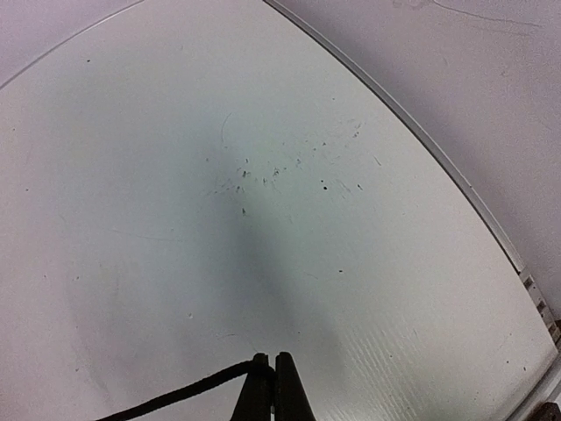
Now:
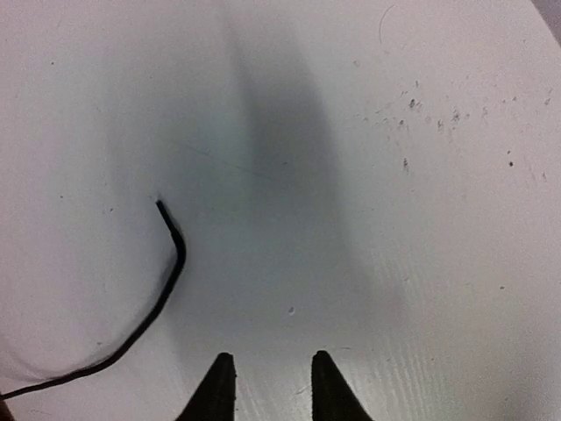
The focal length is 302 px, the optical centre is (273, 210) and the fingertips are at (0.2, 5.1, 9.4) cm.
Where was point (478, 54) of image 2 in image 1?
[291, 126]
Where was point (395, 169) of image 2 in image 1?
[237, 217]
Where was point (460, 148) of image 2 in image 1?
[281, 190]
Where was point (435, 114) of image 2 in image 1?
[260, 175]
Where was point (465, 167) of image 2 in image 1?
[286, 202]
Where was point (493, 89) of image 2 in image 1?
[305, 144]
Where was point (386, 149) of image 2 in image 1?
[230, 206]
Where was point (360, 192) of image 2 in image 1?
[217, 236]
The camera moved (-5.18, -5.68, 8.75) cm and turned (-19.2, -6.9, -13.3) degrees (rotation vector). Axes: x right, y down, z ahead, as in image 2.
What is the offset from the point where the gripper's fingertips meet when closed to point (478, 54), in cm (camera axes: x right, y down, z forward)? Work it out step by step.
Same point in image 1: (291, 126)
Lens distortion: too large to triangulate
Estimated depth ~ 14.1 cm
Right of the camera ~ 12.7 cm
Down from the camera ~ -9.7 cm
Offset = (right, down, depth) - fingertips = (12.7, -9.7, 14.1) - (0.2, 5.1, 9.4) = (12.5, -14.8, 4.7) cm
Between the fingers? no
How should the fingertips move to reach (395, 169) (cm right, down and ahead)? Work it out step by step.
Same point in image 1: (237, 217)
Lens distortion: small
With the camera's turn undone = (237, 217) rotated by (19.2, 6.9, 13.3) degrees = (284, 109)
Shift in x = 284 - 395 = -111 px
Pixels from centre = 284 - 273 = 11 px
Depth = (focal length * move right - pixels from centre * move ahead) / shift = (302 * (-5.18) - 11 * 8.75) / (-111) = (-1564.36 - 96.25) / (-111) = -1660.61 / (-111) = 15.0 cm
Right of the camera ~ 6.4 cm
Down from the camera ~ -2.2 cm
Offset = (right, down, depth) - fingertips = (6.4, -2.2, 15.0) - (0.2, 5.1, 9.4) = (6.2, -7.3, 5.6) cm
Between the fingers? no
